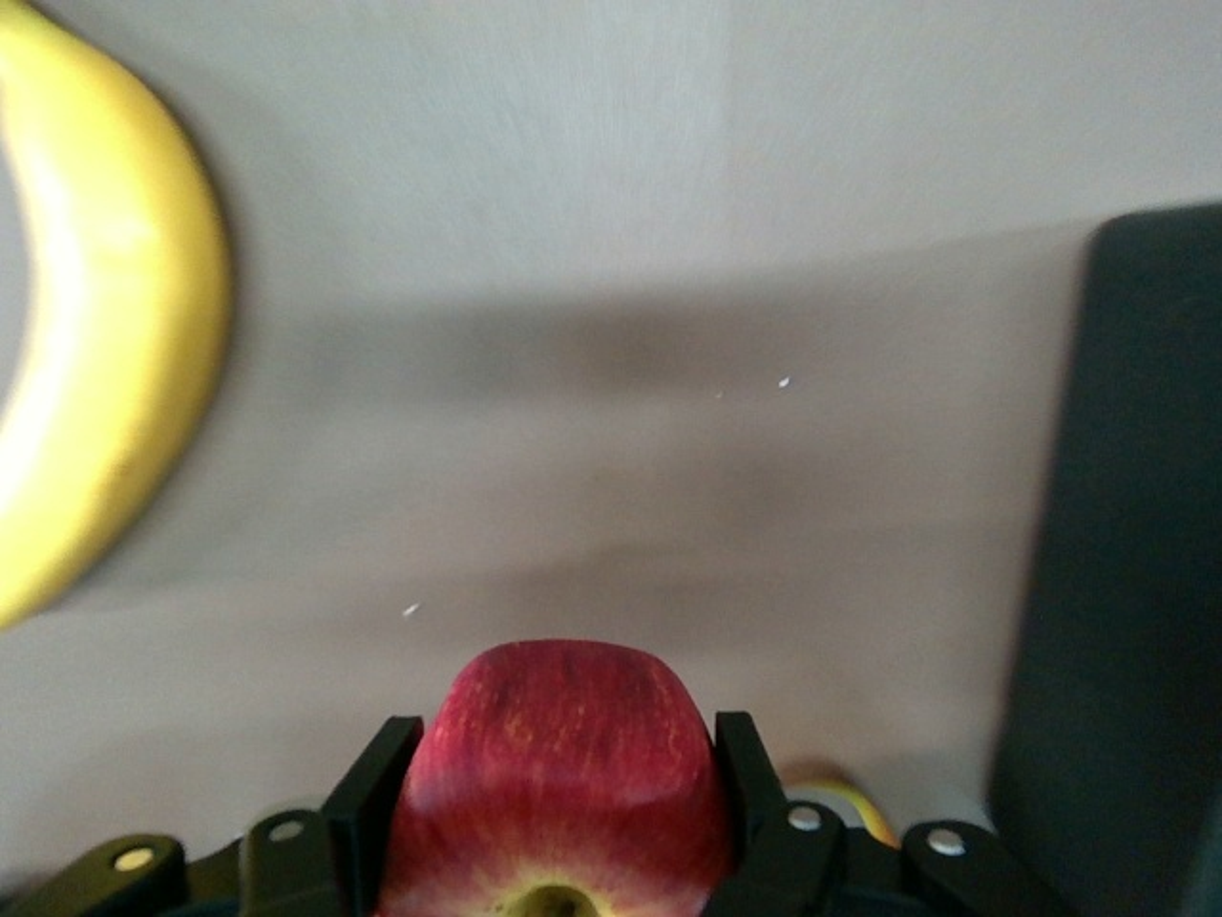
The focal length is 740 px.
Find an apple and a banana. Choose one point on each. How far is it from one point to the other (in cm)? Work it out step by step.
Apple: at (562, 793), depth ≈ 11.8 cm
Banana: at (121, 358), depth ≈ 18.6 cm
Offset in the image plane ≈ 14.1 cm
Depth offset = 18.6 − 11.8 = 6.8 cm
Straight-line distance = √(offset in the image plane² + depth offset²) = √(14.1² + 6.8²) = 15.7 cm
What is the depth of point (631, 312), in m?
0.214
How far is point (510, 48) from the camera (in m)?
0.192
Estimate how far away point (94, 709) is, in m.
0.257
